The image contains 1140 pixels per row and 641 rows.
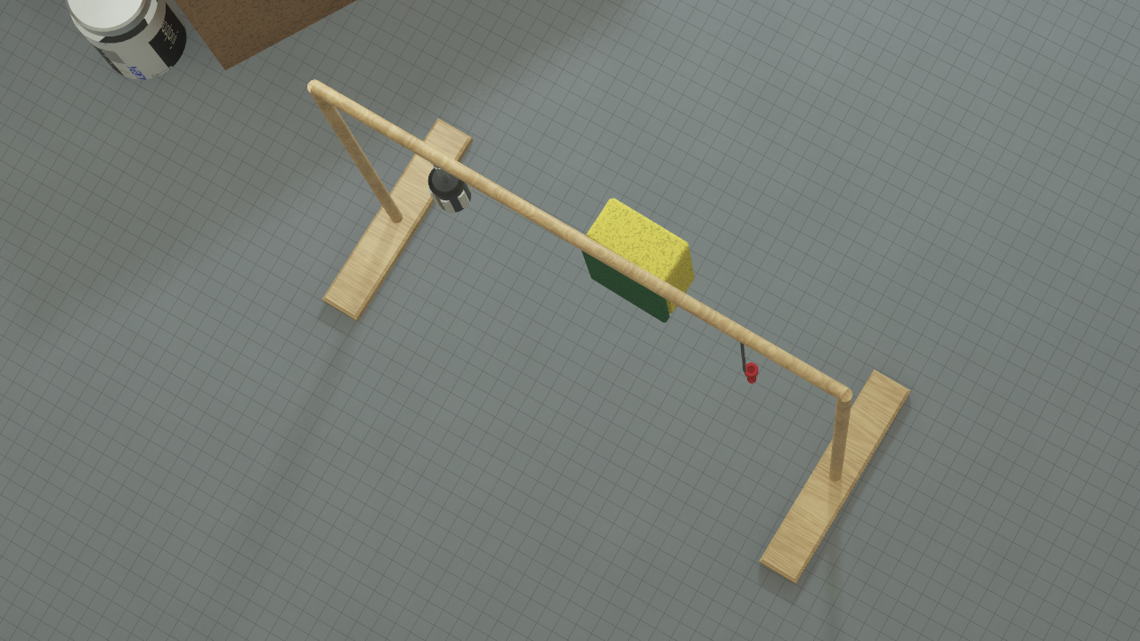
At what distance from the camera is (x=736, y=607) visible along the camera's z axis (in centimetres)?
171.8

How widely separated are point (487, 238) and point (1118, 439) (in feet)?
1.56

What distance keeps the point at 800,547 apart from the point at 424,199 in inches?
14.76

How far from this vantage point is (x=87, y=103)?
184.1cm

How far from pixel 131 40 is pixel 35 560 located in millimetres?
384

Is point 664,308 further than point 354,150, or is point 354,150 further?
point 354,150

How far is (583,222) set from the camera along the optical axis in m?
1.79

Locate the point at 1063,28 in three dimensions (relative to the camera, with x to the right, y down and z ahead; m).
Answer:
(0.363, -0.214, 1.785)

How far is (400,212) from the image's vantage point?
5.829ft

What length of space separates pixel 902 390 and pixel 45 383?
2.060 feet

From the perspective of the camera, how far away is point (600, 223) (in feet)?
4.78

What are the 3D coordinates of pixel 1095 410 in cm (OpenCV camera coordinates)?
(37.3, 6.4, 172.4)

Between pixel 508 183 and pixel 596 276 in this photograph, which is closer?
pixel 596 276

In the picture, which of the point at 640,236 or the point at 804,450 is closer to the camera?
the point at 640,236

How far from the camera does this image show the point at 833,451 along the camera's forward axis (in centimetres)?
160.1

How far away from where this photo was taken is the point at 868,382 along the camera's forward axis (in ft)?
5.68

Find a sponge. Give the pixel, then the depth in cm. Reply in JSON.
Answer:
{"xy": [641, 252], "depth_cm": 145.0}

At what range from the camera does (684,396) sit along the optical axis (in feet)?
5.75
